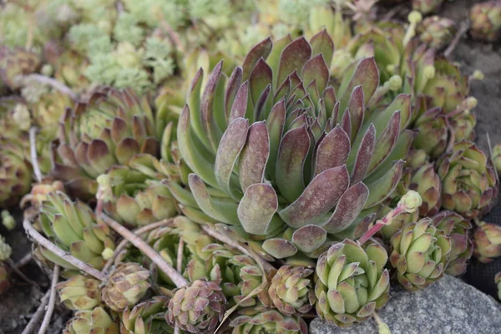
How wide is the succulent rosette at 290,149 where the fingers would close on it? 91 mm
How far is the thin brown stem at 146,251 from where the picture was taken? 303 mm
